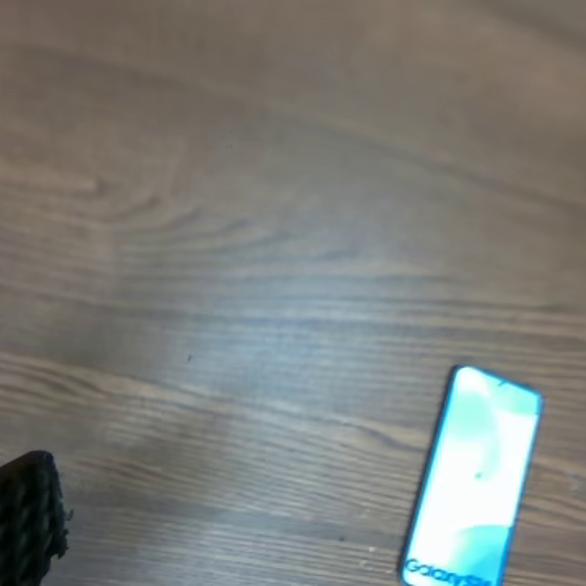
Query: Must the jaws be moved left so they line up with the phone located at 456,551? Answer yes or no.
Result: No.
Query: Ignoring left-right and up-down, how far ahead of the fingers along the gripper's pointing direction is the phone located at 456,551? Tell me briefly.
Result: About 17.9 cm, forward only.
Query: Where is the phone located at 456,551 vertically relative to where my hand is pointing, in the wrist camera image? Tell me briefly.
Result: Move 24.8 cm down.
